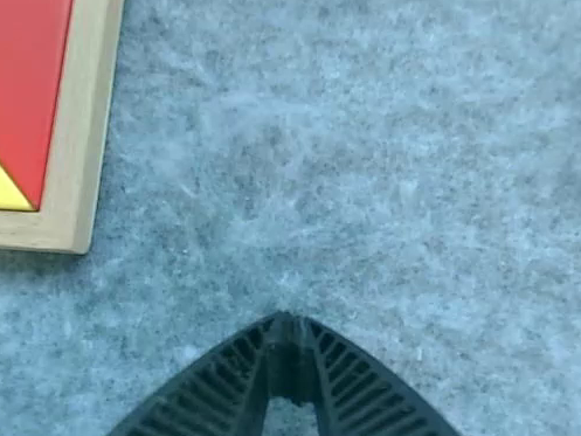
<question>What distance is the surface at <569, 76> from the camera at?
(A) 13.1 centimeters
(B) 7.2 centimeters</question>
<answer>(A)</answer>
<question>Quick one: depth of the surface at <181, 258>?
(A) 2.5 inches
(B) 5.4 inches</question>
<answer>(B)</answer>
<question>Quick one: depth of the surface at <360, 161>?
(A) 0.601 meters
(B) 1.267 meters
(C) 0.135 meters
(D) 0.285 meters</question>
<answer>(C)</answer>
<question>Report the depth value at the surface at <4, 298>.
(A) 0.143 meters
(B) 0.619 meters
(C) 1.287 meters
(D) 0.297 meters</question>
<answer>(A)</answer>
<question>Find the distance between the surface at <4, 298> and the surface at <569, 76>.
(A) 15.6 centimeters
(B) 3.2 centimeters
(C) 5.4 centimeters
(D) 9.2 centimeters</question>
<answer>(A)</answer>
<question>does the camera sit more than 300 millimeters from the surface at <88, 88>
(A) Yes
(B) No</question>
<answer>(B)</answer>
